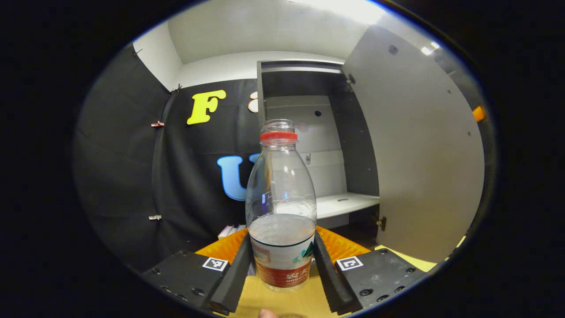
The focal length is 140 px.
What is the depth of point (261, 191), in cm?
9.9
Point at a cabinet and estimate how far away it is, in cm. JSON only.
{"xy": [304, 133], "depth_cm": 67.7}
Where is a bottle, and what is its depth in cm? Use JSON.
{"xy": [281, 208], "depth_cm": 9.3}
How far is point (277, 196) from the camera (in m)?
0.094
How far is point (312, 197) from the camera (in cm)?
10.5
